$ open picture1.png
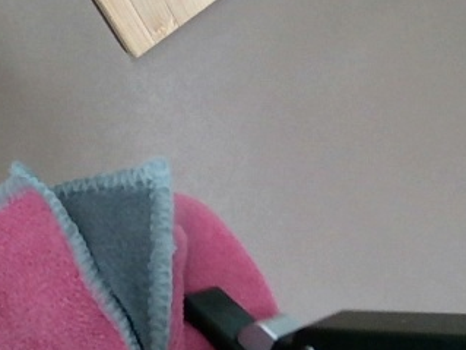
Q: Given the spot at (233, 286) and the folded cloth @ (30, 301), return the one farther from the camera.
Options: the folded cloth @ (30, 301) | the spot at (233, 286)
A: the spot at (233, 286)
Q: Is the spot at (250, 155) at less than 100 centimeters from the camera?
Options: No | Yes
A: Yes
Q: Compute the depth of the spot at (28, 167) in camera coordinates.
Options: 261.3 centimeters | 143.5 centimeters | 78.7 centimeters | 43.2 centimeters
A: 43.2 centimeters
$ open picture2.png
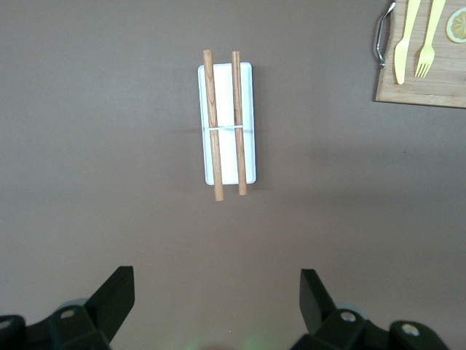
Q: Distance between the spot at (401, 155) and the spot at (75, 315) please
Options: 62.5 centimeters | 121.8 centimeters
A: 62.5 centimeters
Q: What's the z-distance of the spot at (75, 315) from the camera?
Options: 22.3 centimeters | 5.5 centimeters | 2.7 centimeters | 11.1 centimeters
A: 11.1 centimeters
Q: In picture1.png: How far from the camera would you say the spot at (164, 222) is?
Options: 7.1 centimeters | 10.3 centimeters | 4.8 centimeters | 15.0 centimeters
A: 15.0 centimeters
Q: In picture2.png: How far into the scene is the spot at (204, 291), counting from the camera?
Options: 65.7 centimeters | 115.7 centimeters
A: 65.7 centimeters
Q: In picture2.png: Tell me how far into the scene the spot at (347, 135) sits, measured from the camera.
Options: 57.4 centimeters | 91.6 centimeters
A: 57.4 centimeters
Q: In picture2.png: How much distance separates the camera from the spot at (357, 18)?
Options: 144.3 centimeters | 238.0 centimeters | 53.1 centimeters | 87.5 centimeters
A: 53.1 centimeters
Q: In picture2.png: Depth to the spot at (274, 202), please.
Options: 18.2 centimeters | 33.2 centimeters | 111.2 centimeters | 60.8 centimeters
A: 60.8 centimeters
